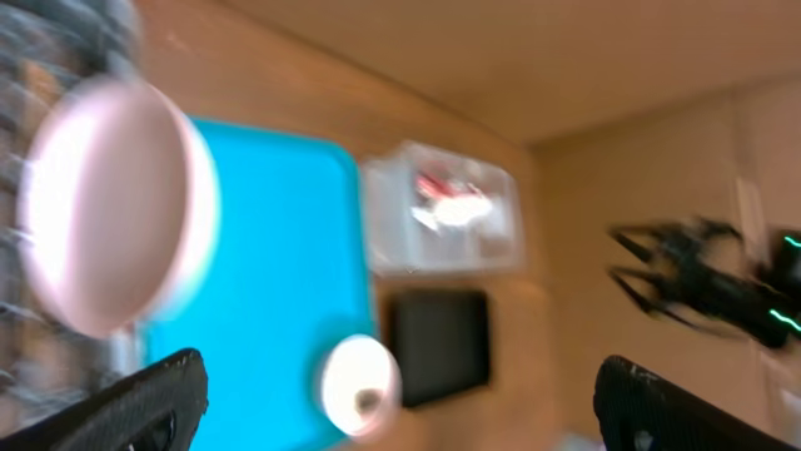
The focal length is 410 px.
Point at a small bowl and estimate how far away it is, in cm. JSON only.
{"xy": [359, 385], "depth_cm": 56.8}
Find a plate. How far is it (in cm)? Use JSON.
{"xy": [119, 206], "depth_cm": 30.6}
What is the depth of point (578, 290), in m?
1.110
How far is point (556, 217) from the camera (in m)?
1.155
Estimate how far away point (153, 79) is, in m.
0.444
